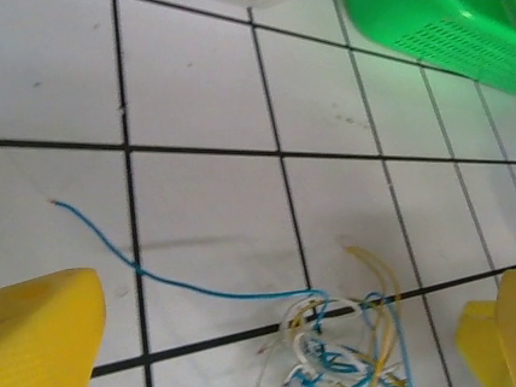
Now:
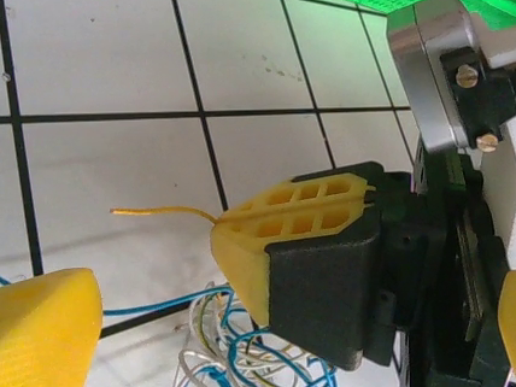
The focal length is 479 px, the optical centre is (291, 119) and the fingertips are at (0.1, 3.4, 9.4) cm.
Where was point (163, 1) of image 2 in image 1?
[248, 52]
